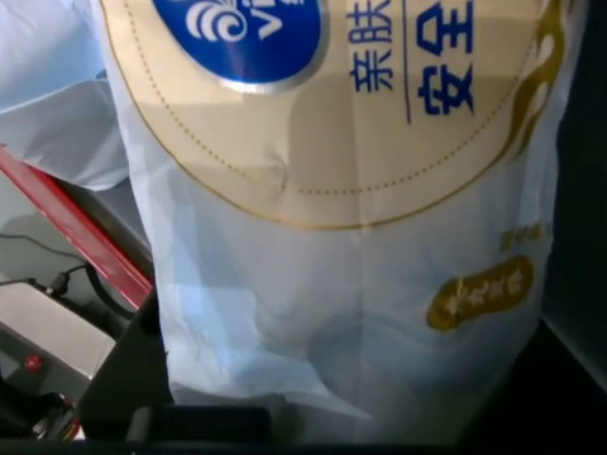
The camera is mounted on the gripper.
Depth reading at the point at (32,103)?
11.3 centimetres
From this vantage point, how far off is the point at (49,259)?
108.0 centimetres
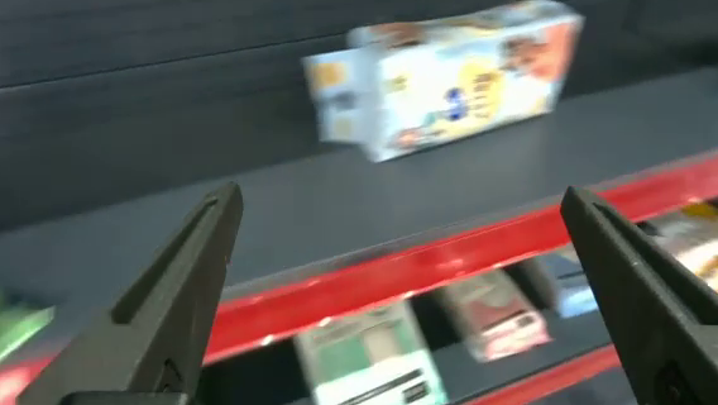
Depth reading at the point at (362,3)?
51.6 centimetres
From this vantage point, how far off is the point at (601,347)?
67.3 centimetres
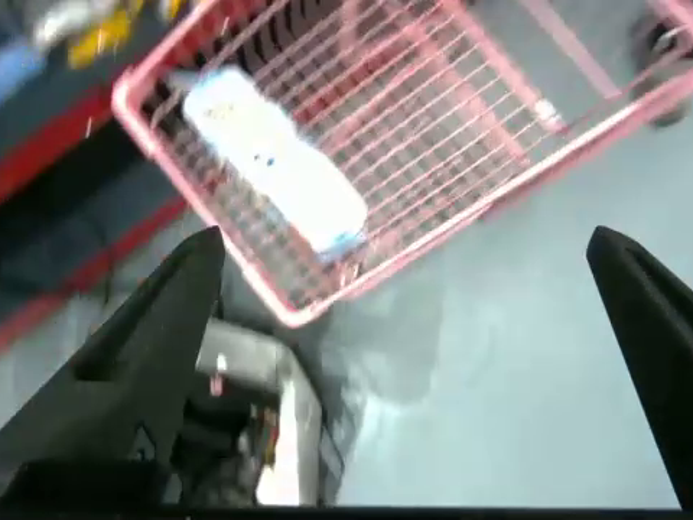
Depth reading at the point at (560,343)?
112.0 centimetres
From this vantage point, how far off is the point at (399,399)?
112.7 centimetres
